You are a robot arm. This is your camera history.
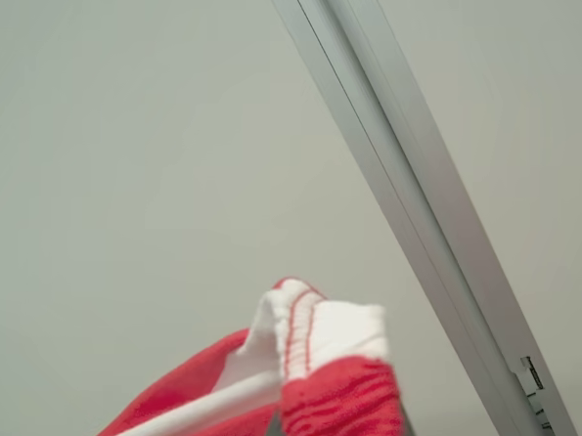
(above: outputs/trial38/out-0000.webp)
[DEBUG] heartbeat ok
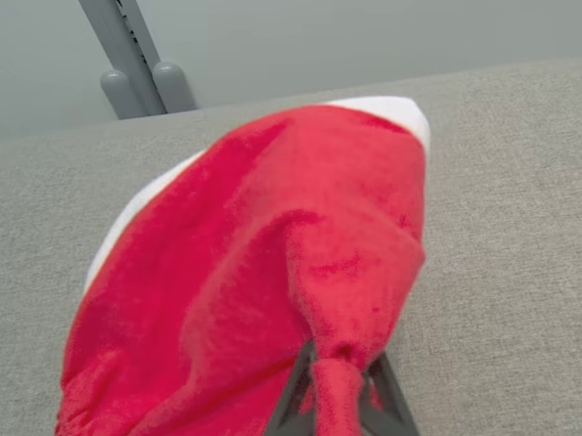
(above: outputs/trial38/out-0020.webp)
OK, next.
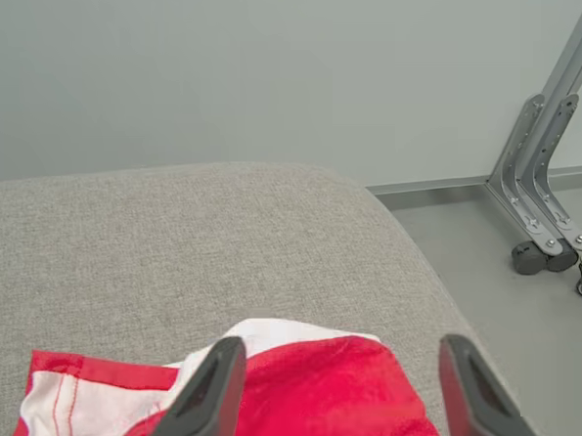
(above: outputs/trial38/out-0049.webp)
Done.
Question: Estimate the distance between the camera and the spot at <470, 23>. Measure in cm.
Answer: 65.6 centimetres

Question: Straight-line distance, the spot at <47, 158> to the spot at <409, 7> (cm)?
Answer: 47.0 centimetres

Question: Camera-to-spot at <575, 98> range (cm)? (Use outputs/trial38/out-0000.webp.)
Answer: 32.1 centimetres

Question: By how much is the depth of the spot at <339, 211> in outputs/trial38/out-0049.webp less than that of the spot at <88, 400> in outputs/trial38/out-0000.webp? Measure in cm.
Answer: 43.9 centimetres

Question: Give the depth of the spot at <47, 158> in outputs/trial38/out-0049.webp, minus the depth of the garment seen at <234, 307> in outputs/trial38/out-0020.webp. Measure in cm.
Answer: 50.7 centimetres

